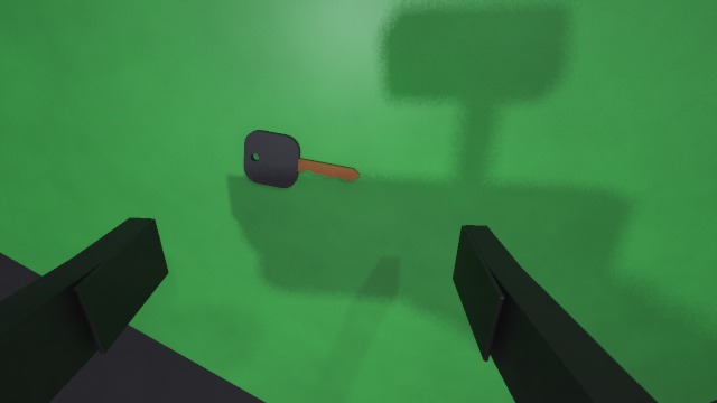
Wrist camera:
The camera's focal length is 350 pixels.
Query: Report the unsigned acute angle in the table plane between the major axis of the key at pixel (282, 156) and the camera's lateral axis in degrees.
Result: Around 9 deg
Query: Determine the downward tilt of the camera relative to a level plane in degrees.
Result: Around 64 deg
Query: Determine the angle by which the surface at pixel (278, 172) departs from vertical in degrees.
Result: Around 90 deg
